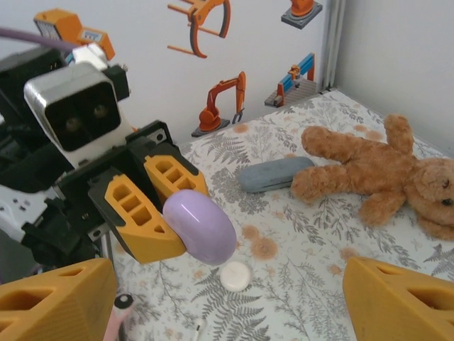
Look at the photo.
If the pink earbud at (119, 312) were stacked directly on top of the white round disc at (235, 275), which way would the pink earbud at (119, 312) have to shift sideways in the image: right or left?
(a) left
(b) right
(b) right
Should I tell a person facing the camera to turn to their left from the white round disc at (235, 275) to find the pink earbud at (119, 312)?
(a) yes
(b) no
(b) no
